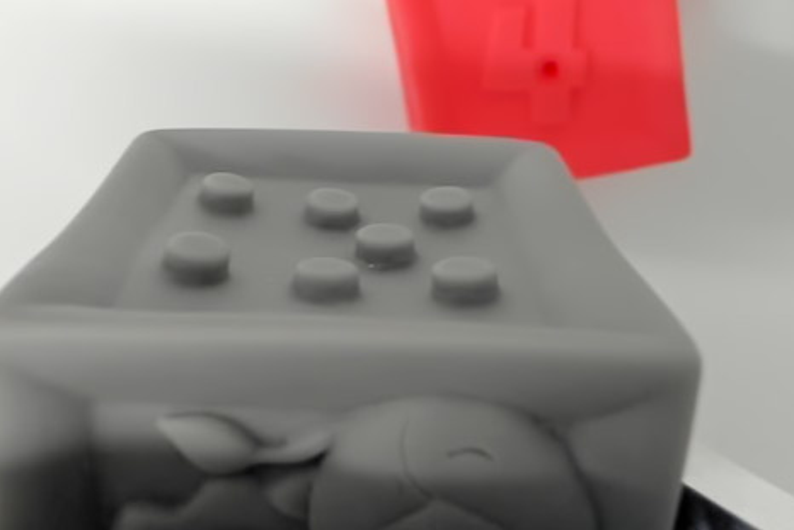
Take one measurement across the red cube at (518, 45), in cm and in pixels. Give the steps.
Actual size: about 5.5 cm
Endpoints: (402, 65), (677, 19)
Apparent size = sqrt((677 - 402)^2 + (65 - 19)^2) = 279 px
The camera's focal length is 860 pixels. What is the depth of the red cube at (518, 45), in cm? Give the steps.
Distance = focal length * actual size / apparent size = 860 * 5.5 / 279 = 17.0 cm
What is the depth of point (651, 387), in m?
0.069
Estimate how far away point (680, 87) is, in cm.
17.5
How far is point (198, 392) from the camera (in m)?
0.069
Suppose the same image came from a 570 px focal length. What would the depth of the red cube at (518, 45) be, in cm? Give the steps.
Distance = focal length * actual size / apparent size = 570 * 5.5 / 279 = 11.2 cm
